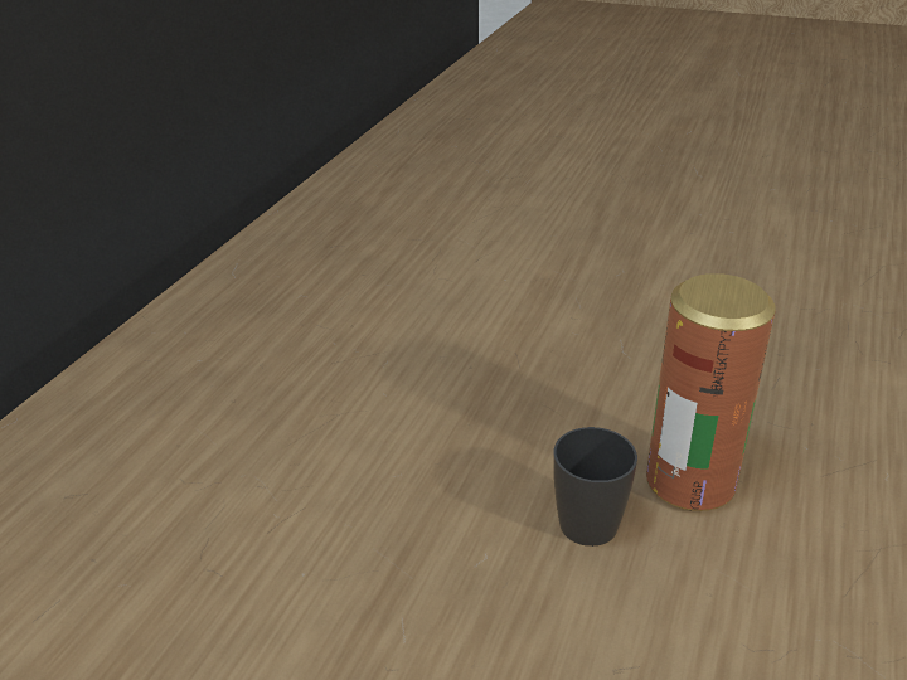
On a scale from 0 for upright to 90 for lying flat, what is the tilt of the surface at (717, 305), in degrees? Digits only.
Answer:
90
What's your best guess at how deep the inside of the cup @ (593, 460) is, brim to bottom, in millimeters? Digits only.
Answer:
48
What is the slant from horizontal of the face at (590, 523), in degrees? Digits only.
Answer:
82
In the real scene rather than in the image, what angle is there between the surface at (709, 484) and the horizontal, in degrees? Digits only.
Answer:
90
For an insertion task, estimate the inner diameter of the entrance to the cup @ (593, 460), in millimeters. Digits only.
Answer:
42
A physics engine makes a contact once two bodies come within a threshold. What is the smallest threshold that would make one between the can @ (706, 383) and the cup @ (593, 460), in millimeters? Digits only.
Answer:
24
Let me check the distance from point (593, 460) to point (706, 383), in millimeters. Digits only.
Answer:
83
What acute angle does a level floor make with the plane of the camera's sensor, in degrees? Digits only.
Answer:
56
